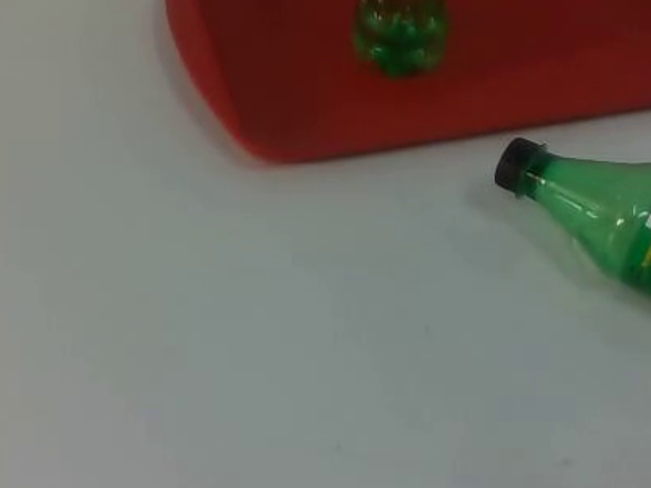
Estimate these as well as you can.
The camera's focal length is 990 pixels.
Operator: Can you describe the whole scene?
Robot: A pale, mostly empty surface fills much of the view, with a red tray along the top edge. The rounded base of what looks like a clear green bottle is visible in the tray. On the right, a green bottle with a dark cap lies on its side, partly cut off by the edge of the photo.
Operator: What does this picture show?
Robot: It shows a green plastic bottle with a dark cap lying on a pale surface, near a red tray with part of another green object that looks like a bottle base.
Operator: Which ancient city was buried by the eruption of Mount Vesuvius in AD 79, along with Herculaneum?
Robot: Pompeii was buried by that eruption.
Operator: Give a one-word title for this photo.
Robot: Bottles
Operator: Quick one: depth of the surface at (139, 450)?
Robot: approx. 0.453 m
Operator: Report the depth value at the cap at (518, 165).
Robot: approx. 0.542 m
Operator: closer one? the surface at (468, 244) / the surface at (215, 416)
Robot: the surface at (215, 416)
